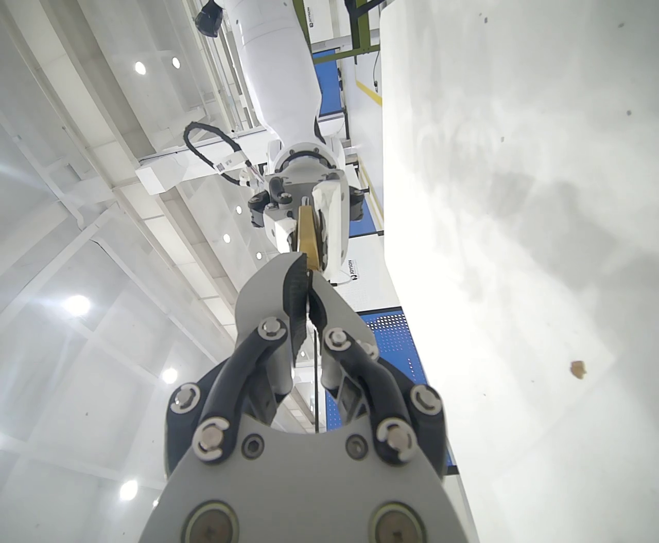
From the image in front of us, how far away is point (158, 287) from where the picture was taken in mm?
3505

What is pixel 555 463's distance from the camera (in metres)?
0.164

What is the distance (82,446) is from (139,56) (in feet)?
16.737

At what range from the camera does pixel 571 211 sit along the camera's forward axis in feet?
0.452

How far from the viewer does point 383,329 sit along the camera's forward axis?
2.604 metres

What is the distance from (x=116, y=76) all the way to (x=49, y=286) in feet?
9.605

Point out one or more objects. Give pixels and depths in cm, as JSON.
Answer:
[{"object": "thin key", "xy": [310, 237], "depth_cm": 14.7}, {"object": "small tan crumb", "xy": [579, 368], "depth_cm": 14.3}, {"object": "table", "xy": [515, 205], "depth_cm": 18.7}]

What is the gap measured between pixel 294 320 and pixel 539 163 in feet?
0.632

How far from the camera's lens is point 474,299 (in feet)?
0.889

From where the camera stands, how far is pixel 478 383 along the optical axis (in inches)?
11.15

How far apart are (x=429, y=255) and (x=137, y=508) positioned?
4332 millimetres

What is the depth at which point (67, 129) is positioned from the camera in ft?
8.379

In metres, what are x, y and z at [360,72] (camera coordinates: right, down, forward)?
(0.733, -3.045, 3.570)

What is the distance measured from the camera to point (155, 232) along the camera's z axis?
3542 millimetres

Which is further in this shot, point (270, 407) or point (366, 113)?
point (366, 113)

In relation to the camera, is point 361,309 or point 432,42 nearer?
point 432,42

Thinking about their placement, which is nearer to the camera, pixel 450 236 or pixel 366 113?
pixel 450 236

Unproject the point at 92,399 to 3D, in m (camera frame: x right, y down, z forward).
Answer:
(-2.351, 1.343, 2.469)
